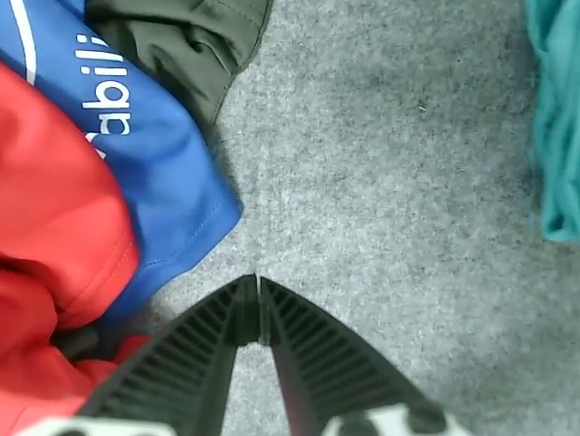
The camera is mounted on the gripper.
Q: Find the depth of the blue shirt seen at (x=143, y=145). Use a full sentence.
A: Seen from the camera, the blue shirt seen at (x=143, y=145) lies at a depth of 195 mm.
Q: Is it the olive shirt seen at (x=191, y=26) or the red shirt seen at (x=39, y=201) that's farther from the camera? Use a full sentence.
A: Of the olive shirt seen at (x=191, y=26) and the red shirt seen at (x=39, y=201), the one with the larger depth is the olive shirt.
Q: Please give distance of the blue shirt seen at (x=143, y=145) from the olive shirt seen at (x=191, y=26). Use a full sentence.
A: The distance separating the blue shirt seen at (x=143, y=145) and the olive shirt seen at (x=191, y=26) is roughly 56 mm.
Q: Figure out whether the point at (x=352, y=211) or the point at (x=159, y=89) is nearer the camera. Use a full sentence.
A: When the point at (x=159, y=89) and the point at (x=352, y=211) are compared by distance to the camera, the closer is the point at (x=159, y=89).
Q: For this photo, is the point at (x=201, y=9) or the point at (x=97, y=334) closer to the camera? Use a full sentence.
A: Of the point at (x=201, y=9) and the point at (x=97, y=334), nearest the camera position is the point at (x=201, y=9).
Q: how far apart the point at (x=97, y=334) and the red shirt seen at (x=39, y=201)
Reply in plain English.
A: Straight-line distance, the point at (x=97, y=334) to the red shirt seen at (x=39, y=201): 87 mm.
